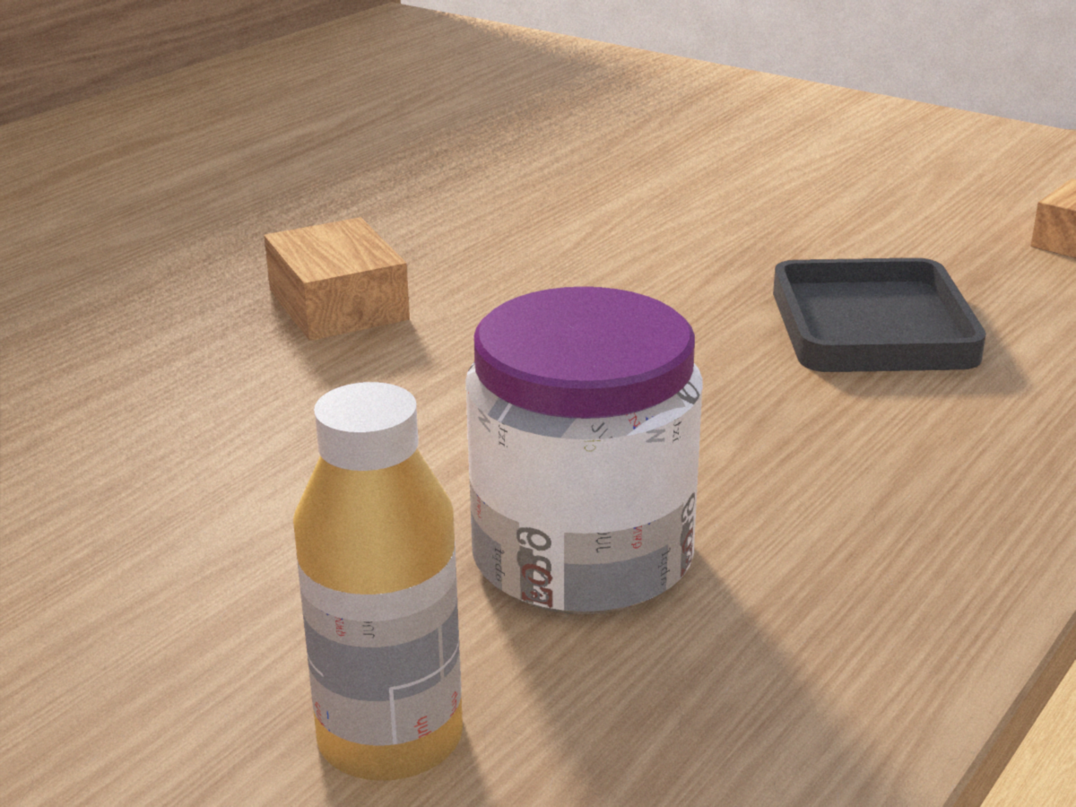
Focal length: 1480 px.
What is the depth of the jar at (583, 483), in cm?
56.1
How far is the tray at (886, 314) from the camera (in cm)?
73.2
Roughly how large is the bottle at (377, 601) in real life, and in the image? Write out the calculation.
Actual size ≈ 13.1 cm
Opposite edges: (366, 382), (387, 779)
Size in pixels = √((387 − 366)² + (779 − 382)²) = 398 px
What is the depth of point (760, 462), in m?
0.646
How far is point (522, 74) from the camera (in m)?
1.147
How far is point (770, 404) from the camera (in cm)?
69.1
